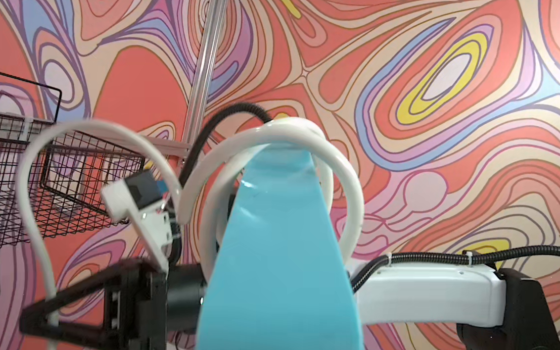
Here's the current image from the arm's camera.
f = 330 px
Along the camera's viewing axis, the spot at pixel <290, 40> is 0.808 meters out.
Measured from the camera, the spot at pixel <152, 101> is 0.713 meters away.
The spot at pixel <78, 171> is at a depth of 0.564 meters.
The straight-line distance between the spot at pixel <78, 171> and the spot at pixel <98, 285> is 0.354 meters.
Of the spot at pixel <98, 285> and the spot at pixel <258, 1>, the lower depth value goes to the spot at pixel <98, 285>.
